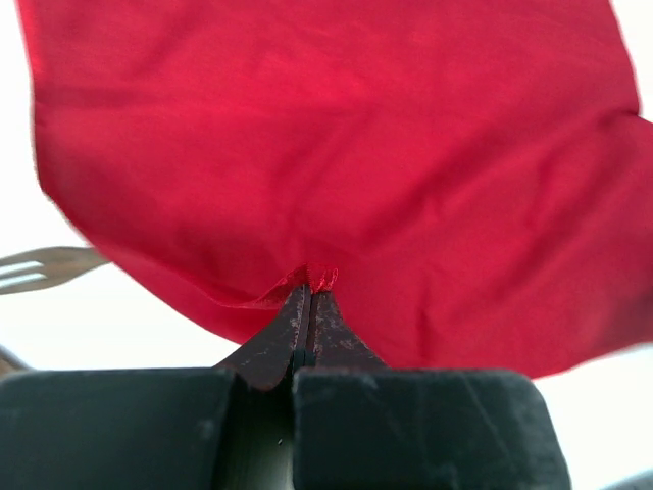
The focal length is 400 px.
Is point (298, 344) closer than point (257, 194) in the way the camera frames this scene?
Yes

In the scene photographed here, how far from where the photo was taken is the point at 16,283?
22.6cm

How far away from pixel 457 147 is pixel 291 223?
12.5 centimetres

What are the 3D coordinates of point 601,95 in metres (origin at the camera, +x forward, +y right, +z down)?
(0.290, 0.200, -0.114)

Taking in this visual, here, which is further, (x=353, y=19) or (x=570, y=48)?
(x=570, y=48)

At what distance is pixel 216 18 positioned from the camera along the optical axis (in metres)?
0.22

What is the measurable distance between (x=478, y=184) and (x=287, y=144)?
5.43 inches

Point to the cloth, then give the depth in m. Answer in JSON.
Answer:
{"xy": [336, 153], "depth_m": 0.255}

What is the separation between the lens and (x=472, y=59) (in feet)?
0.86

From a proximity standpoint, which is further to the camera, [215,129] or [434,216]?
[434,216]

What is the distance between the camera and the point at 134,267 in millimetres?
239

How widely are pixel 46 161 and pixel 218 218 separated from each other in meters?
0.10

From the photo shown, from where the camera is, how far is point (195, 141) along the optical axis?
0.767 ft

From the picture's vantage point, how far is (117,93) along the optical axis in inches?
8.66

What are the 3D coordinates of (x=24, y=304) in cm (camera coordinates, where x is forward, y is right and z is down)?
(22.9, -17.7, 3.1)

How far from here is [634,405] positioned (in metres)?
0.38

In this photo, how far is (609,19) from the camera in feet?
0.93

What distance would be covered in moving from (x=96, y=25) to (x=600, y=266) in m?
0.39
